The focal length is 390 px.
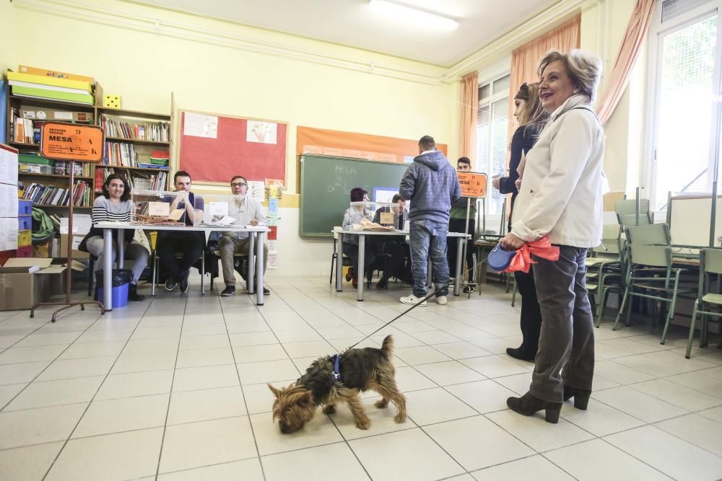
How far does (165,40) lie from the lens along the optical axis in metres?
5.00

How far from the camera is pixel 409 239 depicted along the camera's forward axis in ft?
12.9

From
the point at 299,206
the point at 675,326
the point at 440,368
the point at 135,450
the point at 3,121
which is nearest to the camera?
the point at 135,450

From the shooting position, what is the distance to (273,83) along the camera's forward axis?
5547 mm

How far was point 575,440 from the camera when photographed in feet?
4.66

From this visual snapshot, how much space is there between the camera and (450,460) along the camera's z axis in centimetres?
127

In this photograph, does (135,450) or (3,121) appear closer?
(135,450)

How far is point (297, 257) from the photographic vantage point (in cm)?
572

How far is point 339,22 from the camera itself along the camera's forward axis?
17.0 feet

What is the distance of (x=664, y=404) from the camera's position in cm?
175

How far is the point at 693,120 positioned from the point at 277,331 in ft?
13.6

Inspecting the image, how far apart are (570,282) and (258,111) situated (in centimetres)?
499

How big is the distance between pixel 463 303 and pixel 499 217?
2.28 m

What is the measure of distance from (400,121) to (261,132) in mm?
2226

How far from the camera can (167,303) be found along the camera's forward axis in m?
3.54

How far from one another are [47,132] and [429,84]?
5.30 m

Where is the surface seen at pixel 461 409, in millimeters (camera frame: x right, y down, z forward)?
(420, 707, 1628)

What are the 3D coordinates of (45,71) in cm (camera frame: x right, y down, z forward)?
(-346, -186, 429)

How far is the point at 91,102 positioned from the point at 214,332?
11.4ft

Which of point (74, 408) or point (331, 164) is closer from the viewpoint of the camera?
point (74, 408)

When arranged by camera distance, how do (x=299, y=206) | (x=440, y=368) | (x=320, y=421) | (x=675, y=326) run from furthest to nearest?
(x=299, y=206)
(x=675, y=326)
(x=440, y=368)
(x=320, y=421)

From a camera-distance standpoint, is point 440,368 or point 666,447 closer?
point 666,447

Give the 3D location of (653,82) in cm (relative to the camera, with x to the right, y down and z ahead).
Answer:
(294, -159, 393)
